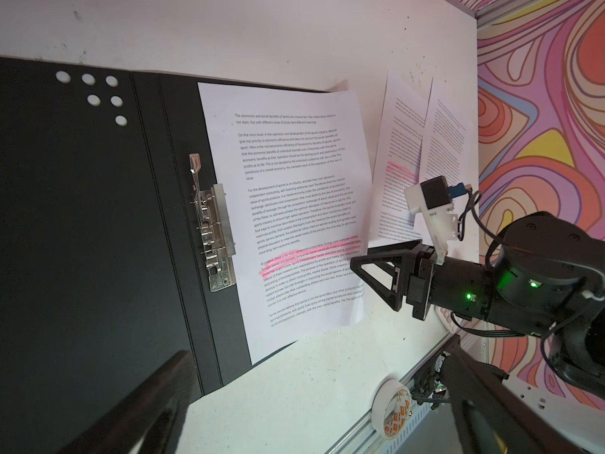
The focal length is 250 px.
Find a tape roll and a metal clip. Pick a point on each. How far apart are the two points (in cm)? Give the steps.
Tape roll: at (393, 399), depth ≈ 47.4 cm
Metal clip: at (214, 223), depth ≈ 25.9 cm
Offset in the image plane ≈ 39.6 cm
Depth offset = 47.4 − 25.9 = 21.5 cm
Distance = √(offset in the image plane² + depth offset²) = √(39.6² + 21.5²) = 45.1 cm
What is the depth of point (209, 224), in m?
0.259
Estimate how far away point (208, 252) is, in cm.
26.5
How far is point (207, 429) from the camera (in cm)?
28.0
